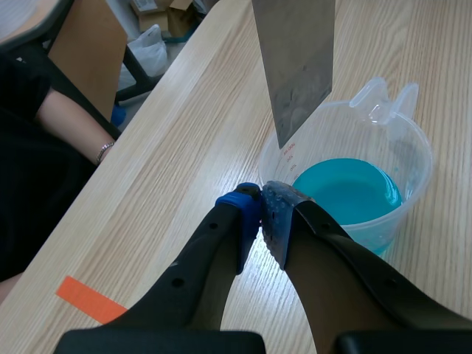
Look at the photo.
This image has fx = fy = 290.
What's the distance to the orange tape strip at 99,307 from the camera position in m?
0.265 meters.
